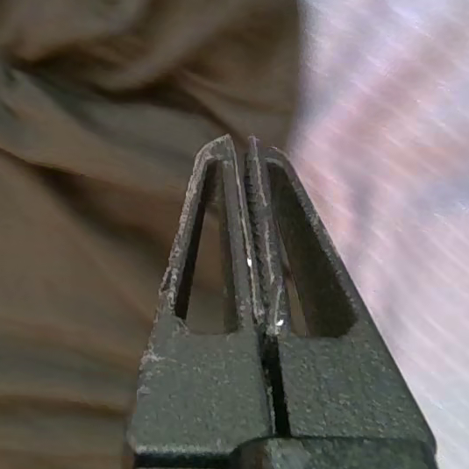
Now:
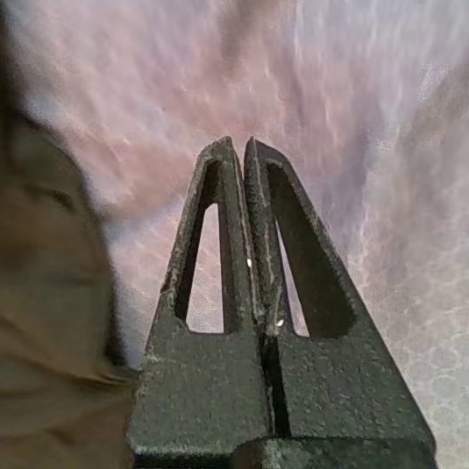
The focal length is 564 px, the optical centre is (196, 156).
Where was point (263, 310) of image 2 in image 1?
on the gripper
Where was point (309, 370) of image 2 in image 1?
on the gripper
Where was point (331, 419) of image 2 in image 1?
on the gripper
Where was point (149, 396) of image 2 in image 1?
on the gripper
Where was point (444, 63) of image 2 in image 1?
out of view
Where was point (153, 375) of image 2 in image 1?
on the gripper
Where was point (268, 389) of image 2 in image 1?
on the gripper
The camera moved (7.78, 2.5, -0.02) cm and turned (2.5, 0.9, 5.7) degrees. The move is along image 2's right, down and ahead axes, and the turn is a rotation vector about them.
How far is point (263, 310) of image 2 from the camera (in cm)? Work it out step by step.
Same point in image 1: it moves with the camera, so can't triangulate
Estimated depth ≈ 8.7 cm
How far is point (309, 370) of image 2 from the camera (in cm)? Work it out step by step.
Same point in image 1: it moves with the camera, so can't triangulate
Estimated depth ≈ 7.7 cm
